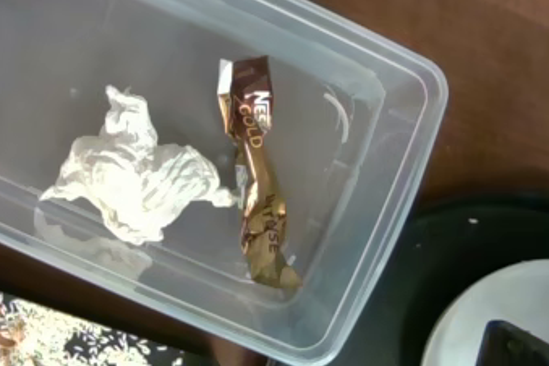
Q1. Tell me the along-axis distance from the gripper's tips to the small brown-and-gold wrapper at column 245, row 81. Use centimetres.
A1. Around 26.4 centimetres forward.

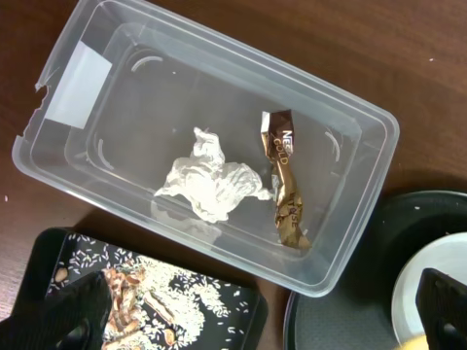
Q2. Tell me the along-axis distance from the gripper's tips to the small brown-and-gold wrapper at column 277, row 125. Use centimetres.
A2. Around 26.4 centimetres forward.

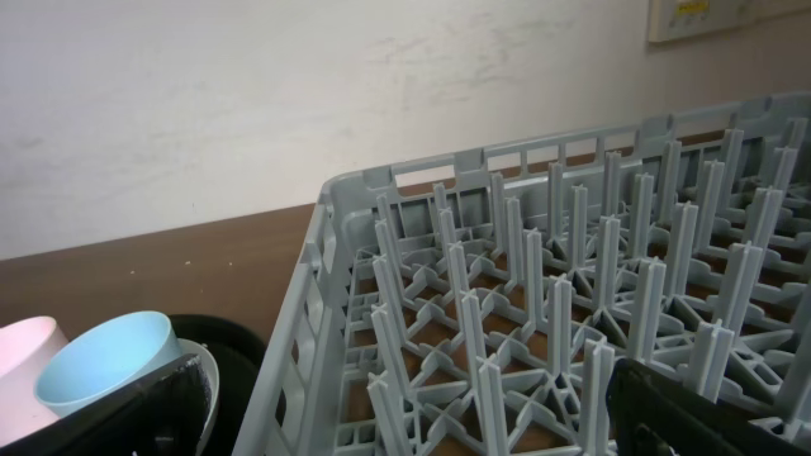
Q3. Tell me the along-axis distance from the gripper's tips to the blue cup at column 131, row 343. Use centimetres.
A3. Around 15.3 centimetres forward.

